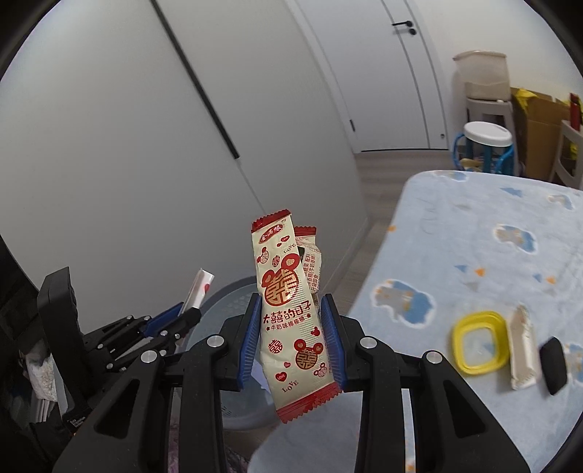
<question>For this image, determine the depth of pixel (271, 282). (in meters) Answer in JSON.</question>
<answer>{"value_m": 0.121}</answer>
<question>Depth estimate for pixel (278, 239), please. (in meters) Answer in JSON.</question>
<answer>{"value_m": 0.138}</answer>
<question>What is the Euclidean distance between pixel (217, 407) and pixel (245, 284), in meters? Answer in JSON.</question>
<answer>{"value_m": 0.360}</answer>
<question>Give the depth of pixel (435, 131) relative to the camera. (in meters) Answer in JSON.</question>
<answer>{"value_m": 1.265}</answer>
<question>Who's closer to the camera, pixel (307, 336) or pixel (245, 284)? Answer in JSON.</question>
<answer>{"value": "pixel (307, 336)"}</answer>
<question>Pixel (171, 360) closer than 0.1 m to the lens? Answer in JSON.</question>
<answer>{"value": true}</answer>
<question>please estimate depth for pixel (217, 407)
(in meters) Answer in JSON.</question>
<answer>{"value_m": 0.048}</answer>
